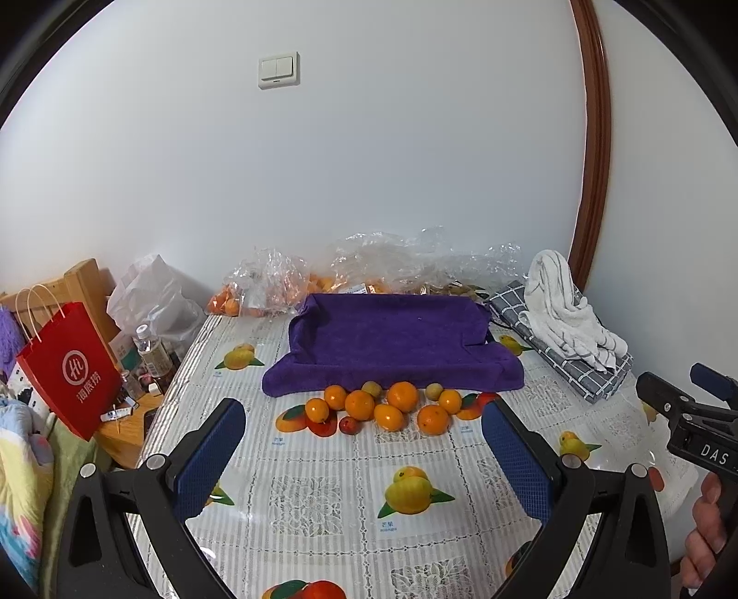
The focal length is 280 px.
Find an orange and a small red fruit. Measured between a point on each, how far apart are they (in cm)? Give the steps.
Orange: at (403, 394), depth ≈ 35.6 cm
Small red fruit: at (349, 425), depth ≈ 33.3 cm
Difference in the image plane ≈ 7.7 cm
Depth difference = 35.6 - 33.3 = 2.3 cm
Distance = sqrt(difference in the image plane^2 + depth difference^2) = sqrt(7.7^2 + 2.3^2) = 8.0 cm
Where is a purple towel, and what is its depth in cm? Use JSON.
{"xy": [347, 340], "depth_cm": 48.9}
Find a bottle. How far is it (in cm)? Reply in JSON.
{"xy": [152, 352], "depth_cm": 46.0}
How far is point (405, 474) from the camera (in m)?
0.291
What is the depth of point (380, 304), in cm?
55.8
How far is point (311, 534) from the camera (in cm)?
22.6
